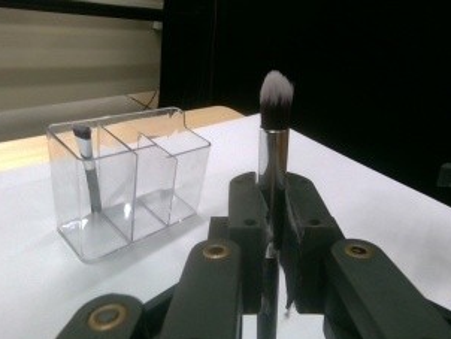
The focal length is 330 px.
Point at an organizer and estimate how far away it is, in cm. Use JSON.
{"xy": [148, 160], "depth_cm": 25.7}
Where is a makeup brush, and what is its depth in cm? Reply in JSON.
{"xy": [82, 130], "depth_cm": 19.0}
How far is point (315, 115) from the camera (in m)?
1.156
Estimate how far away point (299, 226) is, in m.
0.075
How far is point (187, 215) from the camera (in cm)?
33.9
